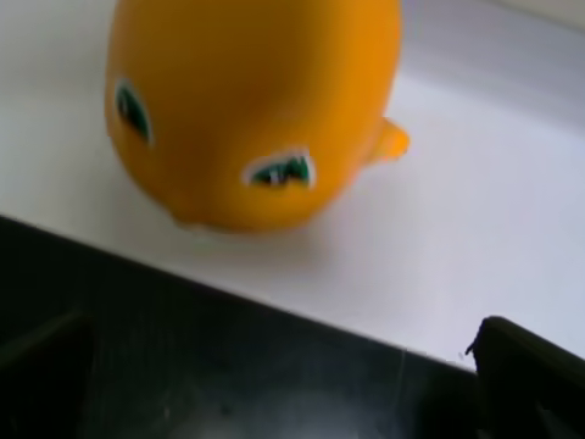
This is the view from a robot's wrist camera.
Q1. How far does the spot at pixel (354, 342) sit from the spot at pixel (568, 324) (m)?
A1. That's roughly 0.102 meters.

Q2. How far does the spot at pixel (346, 242) sit from the spot at pixel (172, 398) (m)?
A2. That's roughly 0.108 meters.

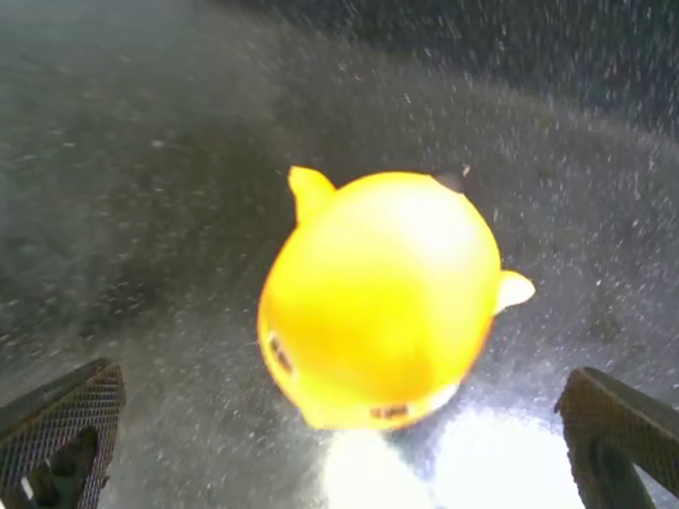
Q3. How far does the small toy at (382, 296) sit from the spot at pixel (193, 126) (m)?
A3. That's roughly 0.183 meters.

Q4. How far does the spot at pixel (497, 320) sit from the spot at pixel (123, 266) (m)?
A4. That's roughly 0.196 meters.

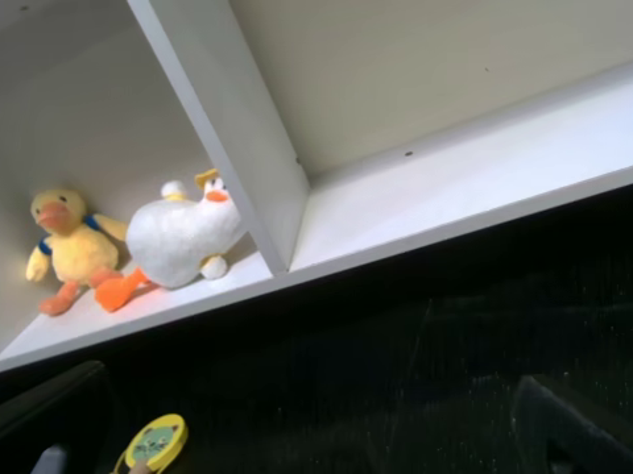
Q5. How far does the yellow duck plush at (66, 244) sit from the white goose plush at (183, 237) (m)?
A5. That's roughly 0.188 meters.

Q6. How far does the spot at pixel (603, 389) sit from the spot at pixel (467, 111) (m)?
A6. That's roughly 0.303 meters.

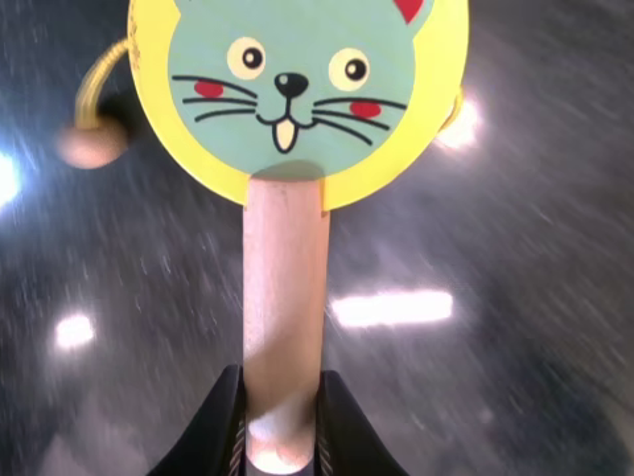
Q7. How far does the spot at pixel (522, 351) sit from the green cat-face rattle drum at (297, 79) (m)?
A7. That's roughly 0.117 meters.

Q8. How far does the spot at pixel (315, 65) sit from the spot at pixel (29, 221) (m)?
A8. That's roughly 0.088 meters.

